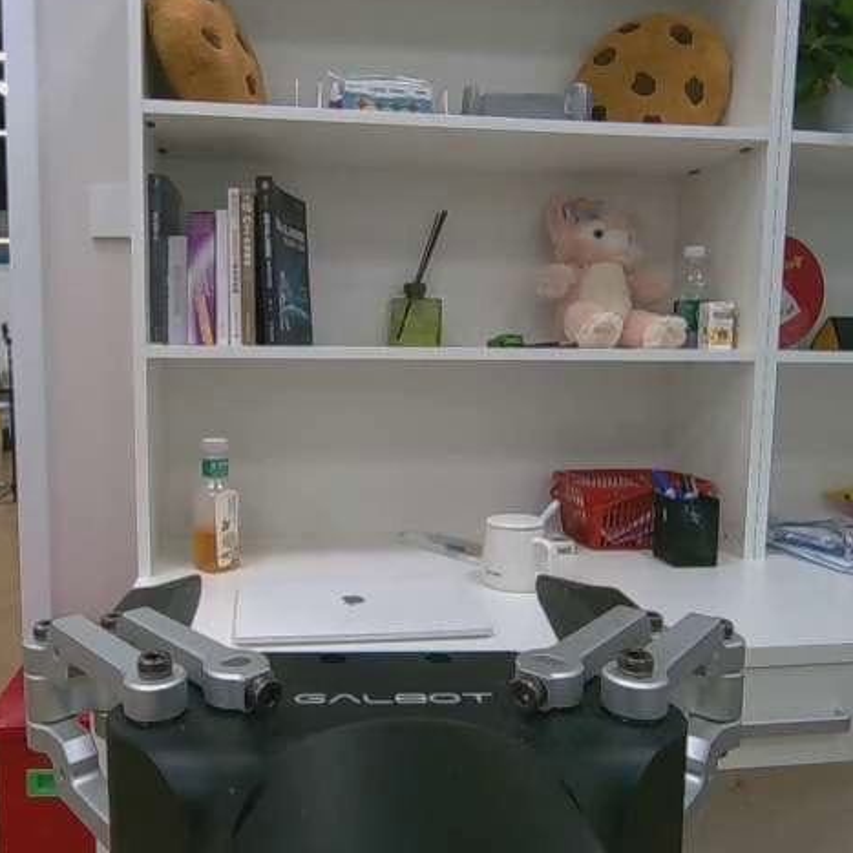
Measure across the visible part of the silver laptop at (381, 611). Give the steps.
Actual size ≈ 31.1 cm
Endpoints: (236, 611), (484, 611)
Apparent size = 484 − 236 = 248 px
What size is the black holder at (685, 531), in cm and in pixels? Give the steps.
Actual size ≈ 10.9 cm
Endpoints: (684, 567), (687, 499)
Apparent size = √((687 − 684)² + (567 − 499)²) = 68 px
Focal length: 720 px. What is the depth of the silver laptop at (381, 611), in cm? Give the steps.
Distance = focal length × actual size / apparent size = 720 × 31.1 / 248 = 90.3 cm
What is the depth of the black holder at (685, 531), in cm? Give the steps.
Distance = focal length × actual size / apparent size = 720 × 10.9 / 68 = 115.4 cm
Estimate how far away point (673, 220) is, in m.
1.360
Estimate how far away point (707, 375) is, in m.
1.276
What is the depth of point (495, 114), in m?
1.130
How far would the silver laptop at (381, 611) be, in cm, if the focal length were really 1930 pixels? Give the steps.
Distance = focal length × actual size / apparent size = 1930 × 31.1 / 248 = 242.0 cm
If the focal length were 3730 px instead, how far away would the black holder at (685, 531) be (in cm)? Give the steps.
Distance = focal length × actual size / apparent size = 3730 × 10.9 / 68 = 597.9 cm
